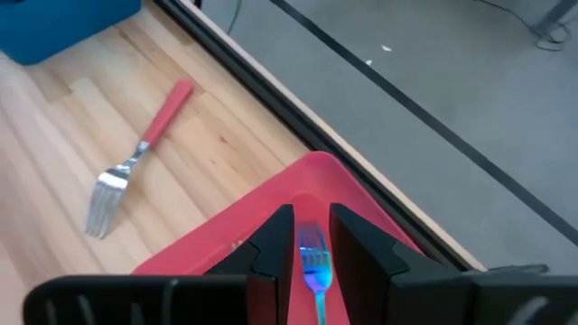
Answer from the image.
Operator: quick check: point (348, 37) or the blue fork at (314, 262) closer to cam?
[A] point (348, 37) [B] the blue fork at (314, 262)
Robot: [B]
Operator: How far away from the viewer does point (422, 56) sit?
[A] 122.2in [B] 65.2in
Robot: [B]
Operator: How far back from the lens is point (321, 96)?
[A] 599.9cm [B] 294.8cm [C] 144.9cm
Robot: [C]
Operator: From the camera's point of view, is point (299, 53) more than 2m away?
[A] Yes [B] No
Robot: [B]
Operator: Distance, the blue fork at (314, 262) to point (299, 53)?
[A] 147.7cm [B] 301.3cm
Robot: [A]
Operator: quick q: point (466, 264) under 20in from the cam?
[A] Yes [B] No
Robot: [A]
